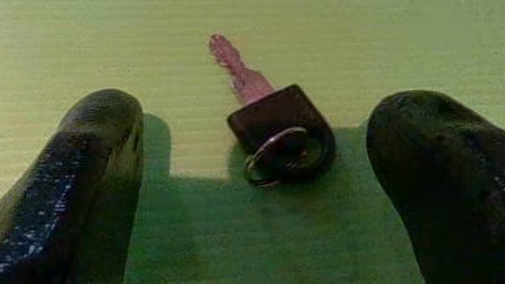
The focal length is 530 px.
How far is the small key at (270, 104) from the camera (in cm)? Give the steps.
Actual span ≈ 1.8 cm
Endpoints: (227, 119), (303, 93)
Span in the image = √((303 − 227)² + (119 − 93)²) = 80 px
Depth = focal length × actual span / span in the image = 530 × 1.8 / 80 = 11.9 cm
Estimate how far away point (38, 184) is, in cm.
6.6
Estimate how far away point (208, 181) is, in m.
0.112
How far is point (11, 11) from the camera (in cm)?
12.9
